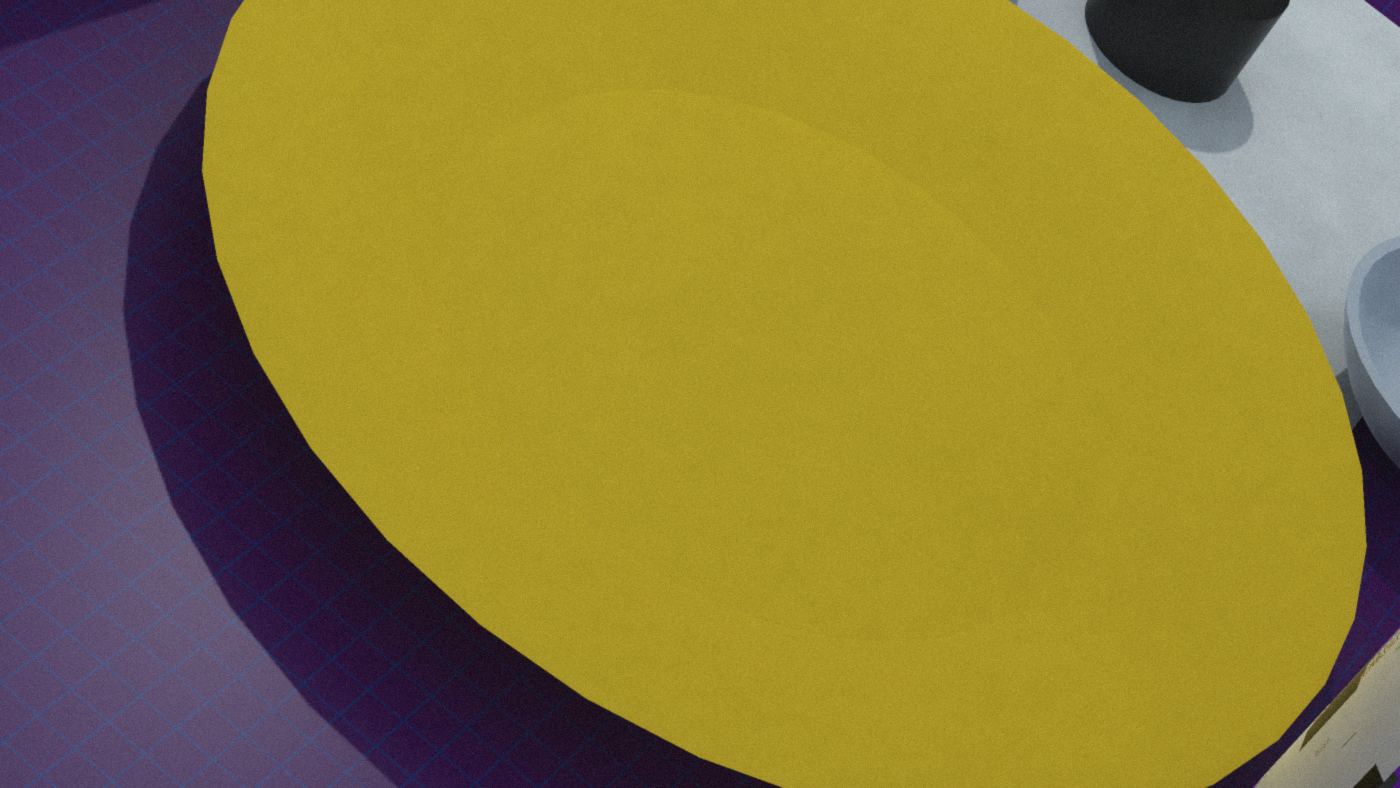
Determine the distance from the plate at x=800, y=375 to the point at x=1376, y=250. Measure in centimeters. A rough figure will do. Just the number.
16
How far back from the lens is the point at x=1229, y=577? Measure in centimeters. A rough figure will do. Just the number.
68
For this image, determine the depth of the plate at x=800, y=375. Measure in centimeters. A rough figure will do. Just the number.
68
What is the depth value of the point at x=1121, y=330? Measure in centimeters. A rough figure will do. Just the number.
73
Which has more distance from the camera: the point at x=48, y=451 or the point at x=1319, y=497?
point at x=1319, y=497
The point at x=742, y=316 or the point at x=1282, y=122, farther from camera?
point at x=1282, y=122
